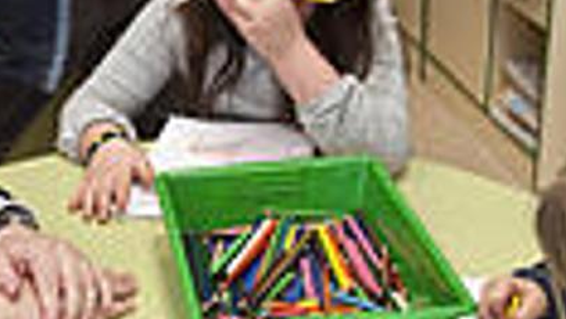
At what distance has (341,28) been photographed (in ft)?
5.52

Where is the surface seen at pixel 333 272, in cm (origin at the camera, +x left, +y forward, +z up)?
(-5, 125, -12)

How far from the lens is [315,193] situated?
1414 millimetres

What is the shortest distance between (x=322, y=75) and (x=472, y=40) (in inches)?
80.6

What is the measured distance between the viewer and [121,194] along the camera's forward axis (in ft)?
4.82

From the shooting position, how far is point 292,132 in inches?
65.3

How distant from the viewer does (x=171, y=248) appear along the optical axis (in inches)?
54.1

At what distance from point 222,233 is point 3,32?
87 cm

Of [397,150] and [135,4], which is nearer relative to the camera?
[397,150]

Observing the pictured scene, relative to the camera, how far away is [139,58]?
1.73 meters

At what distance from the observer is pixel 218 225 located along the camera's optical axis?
140cm

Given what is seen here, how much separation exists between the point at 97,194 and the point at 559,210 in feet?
2.04

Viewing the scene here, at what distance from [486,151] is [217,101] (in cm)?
181

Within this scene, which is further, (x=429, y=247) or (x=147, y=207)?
(x=147, y=207)

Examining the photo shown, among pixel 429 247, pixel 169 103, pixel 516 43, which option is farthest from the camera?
pixel 516 43

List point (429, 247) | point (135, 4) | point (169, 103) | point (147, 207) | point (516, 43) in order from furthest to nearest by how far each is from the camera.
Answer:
point (516, 43), point (135, 4), point (169, 103), point (147, 207), point (429, 247)

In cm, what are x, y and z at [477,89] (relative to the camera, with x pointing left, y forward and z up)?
(-57, 353, 21)

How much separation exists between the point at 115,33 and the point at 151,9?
45 centimetres

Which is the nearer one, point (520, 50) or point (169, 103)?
point (169, 103)

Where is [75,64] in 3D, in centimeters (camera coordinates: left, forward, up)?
(38, 216, 17)

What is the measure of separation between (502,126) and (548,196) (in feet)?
7.63

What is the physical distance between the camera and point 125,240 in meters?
1.40

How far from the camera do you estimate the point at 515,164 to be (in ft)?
10.8
